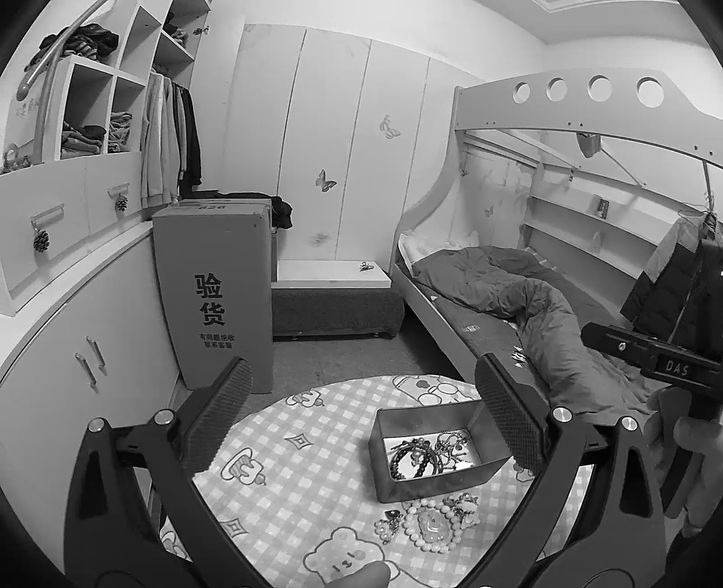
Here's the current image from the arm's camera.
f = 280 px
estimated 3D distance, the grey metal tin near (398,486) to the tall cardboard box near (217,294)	930mm.
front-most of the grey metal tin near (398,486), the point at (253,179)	The grey metal tin near (398,486).
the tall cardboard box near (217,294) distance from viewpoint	930mm.
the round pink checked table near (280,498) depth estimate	217mm.
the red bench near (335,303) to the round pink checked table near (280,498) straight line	1264mm.
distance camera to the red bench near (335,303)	1475mm.
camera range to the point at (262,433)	293mm.
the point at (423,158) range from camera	1626mm.
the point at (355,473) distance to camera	263mm.
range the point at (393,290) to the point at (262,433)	1313mm.
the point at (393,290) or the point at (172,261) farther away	The point at (393,290).
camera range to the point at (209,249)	852mm.
